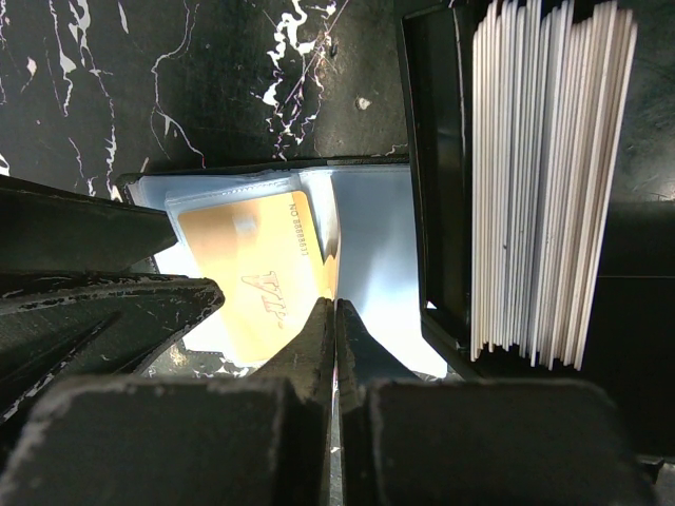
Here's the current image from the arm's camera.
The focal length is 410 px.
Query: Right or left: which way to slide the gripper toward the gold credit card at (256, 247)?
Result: Left
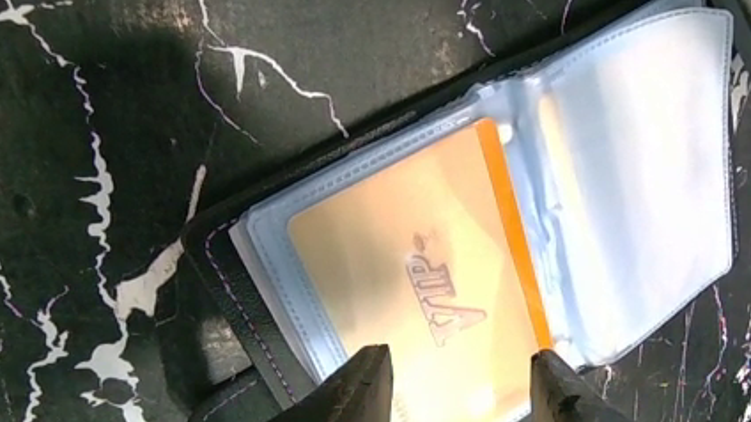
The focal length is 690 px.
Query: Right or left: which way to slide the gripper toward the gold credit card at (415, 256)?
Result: Left
